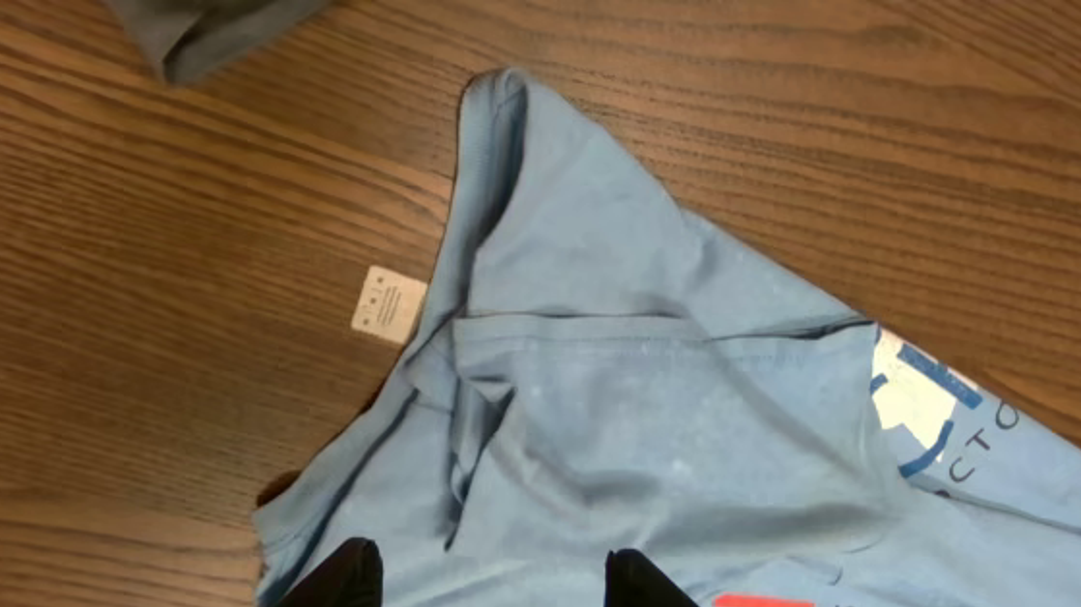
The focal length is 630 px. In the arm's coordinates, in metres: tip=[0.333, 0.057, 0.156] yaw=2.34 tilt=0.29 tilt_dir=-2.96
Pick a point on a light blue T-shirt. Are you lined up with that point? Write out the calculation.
Light blue T-shirt: at (642, 399)
Where the gripper would land: (427, 347)
Offset right in the image ≈ 0.093 m
Offset up in the image ≈ -0.026 m
Image right, in the arm's axes = (cos(yaw), sin(yaw)) = (cos(2.34), sin(2.34)) = (-0.696, 0.718)
Image up, in the arm's axes = (-sin(yaw), cos(yaw)) = (-0.718, -0.696)
Move = offset right × image right + offset up × image up = 0.093 × (-0.696, 0.718) + (-0.026) × (-0.718, -0.696) = (-0.046, 0.085) m
New position = tip + move = (0.333, 0.057) + (-0.046, 0.085) = (0.287, 0.142) m
Distance to move = √((-0.046)² + 0.085²) = 0.097 m
Lined up (within 0.02 m)? 0.097 ≥ 0.02, so no
